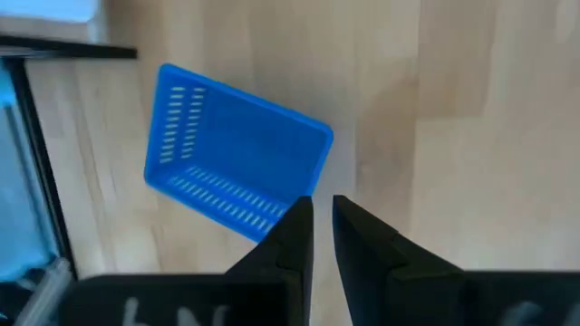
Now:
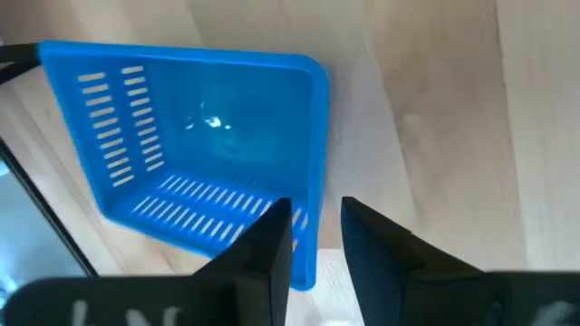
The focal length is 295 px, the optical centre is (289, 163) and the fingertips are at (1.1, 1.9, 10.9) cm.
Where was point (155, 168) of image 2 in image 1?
[185, 158]
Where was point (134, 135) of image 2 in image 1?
[183, 131]
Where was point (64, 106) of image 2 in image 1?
[157, 103]
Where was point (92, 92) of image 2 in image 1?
[174, 98]
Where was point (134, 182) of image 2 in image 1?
[171, 163]
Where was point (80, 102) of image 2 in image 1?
[166, 103]
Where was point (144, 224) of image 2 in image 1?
[177, 192]
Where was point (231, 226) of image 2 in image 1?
[239, 208]
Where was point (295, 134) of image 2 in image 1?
[293, 163]
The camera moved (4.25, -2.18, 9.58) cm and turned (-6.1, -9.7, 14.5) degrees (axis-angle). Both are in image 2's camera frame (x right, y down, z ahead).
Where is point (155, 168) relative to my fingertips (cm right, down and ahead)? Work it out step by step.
Match in image 1: (185, 158)
Lens distortion: small
Without the rotation = (185, 158) rotated by (6.1, 9.7, -14.5) degrees = (236, 147)
Disparity in x = 236 - 155 = 81 px
Pixels from centre = 236 - 289 = -53 px
Depth = (focal length × move right - pixels from centre × move ahead) / disparity = (295 × 4.25 - (-53) × 9.58) / 81 = (1253.75 - (-507.74)) / 81 = 1761.49 / 81 = 21.7 cm
Right of the camera = (x - centre x) × depth / focal length = (155 - 289) × 21.7 / 295 = -9.9 cm
Down from the camera = (y - centre y) × depth / focal length = (168 - 163) × 21.7 / 295 = 0.4 cm
Offset = (right, down, depth) - fingertips = (-9.9, 0.4, 21.7) - (1.1, 1.9, 10.9) = (-11.0, -1.5, 10.8) cm
Would the fingertips close on that exact spot? no
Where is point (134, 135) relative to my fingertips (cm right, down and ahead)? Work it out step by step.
Match in image 1: (183, 131)
Lens distortion: small
Without the rotation = (183, 131) rotated by (6.1, 9.7, -14.5) degrees = (227, 122)
Disparity in x = 227 - 134 = 93 px
Pixels from centre = 227 - 289 = -62 px
Depth = (focal length × move right - pixels from centre × move ahead) / disparity = (295 × 4.25 - (-62) × 9.58) / 93 = (1253.75 - (-593.96)) / 93 = 1847.71 / 93 = 19.9 cm
Right of the camera = (x - centre x) × depth / focal length = (134 - 289) × 19.9 / 295 = -10.5 cm
Down from the camera = (y - centre y) × depth / focal length = (135 - 163) × 19.9 / 295 = -1.9 cm
Offset = (right, down, depth) - fingertips = (-10.5, -1.9, 19.9) - (1.1, 1.9, 10.9) = (-11.6, -3.8, 9.0) cm
Would the fingertips close on that exact spot? no
